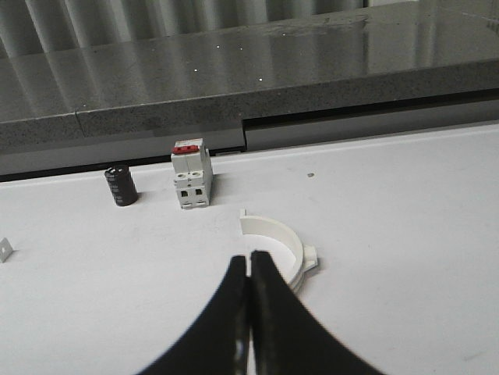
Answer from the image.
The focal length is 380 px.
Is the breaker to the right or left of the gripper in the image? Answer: Left.
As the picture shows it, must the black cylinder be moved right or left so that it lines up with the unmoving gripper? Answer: Right.
